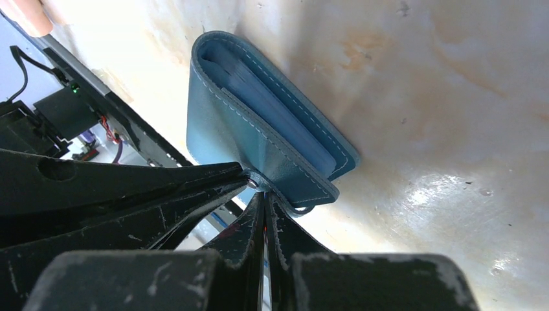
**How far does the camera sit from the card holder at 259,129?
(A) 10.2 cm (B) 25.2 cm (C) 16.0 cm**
(A)

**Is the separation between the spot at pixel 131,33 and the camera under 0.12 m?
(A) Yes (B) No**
(B)

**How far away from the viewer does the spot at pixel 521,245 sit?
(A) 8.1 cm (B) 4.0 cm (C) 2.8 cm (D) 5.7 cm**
(A)

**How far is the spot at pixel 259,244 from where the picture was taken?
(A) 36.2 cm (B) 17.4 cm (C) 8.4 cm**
(C)

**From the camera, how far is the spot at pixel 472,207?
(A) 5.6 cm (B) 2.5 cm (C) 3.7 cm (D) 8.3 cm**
(D)

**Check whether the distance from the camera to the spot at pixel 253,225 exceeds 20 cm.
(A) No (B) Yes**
(A)

